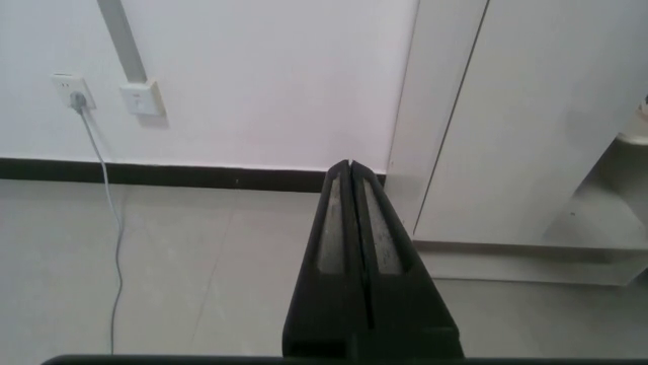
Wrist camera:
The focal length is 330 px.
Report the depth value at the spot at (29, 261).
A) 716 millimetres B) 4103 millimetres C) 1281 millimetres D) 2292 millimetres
A)
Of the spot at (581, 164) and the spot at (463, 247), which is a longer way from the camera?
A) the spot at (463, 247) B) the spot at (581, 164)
A)
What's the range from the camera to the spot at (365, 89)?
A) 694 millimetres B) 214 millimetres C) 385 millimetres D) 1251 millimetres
A)
